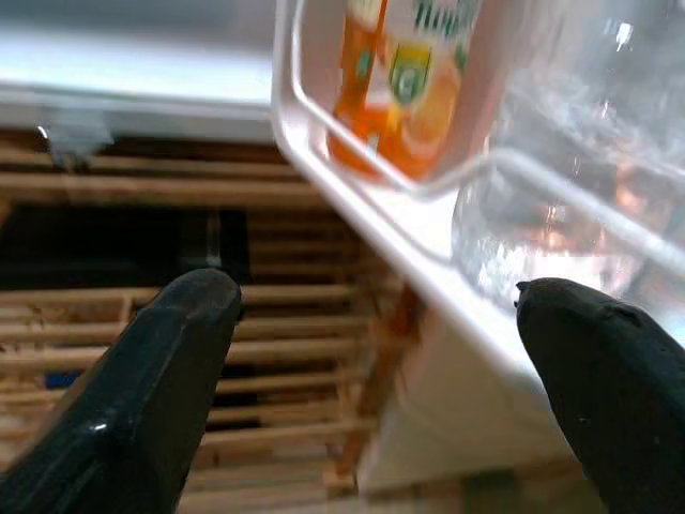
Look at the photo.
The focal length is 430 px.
Query: The surface at (318, 456) is how far from the camera, in centimetres?
Result: 87.4
Query: Guess how far the surface at (176, 268) is from the lens. [centimetres]
Result: 44.3
Query: is the surface at (626, 412) nearer to camera compared to the surface at (398, 365)
Return a boolean.
Result: true
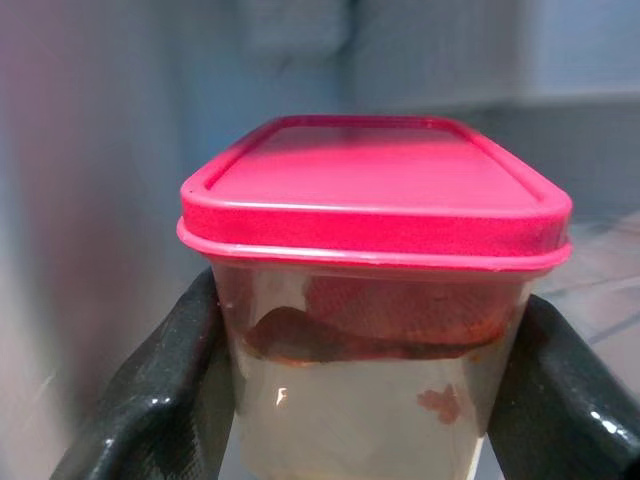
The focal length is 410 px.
Query: The surface at (330, 359) is how far from the camera, in centimetres?
Result: 7.1
Query: Guess how far the surface at (193, 330) is from the lens. [centimetres]
Result: 6.6
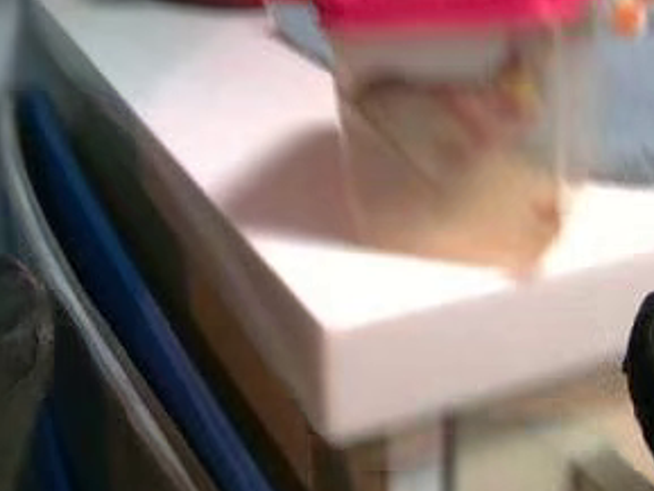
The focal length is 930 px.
Query: The surface at (254, 48) is how far from the camera, in centimetres?
Result: 46.4
Query: Guess how far the surface at (127, 397) is from the lens. [centimetres]
Result: 34.0
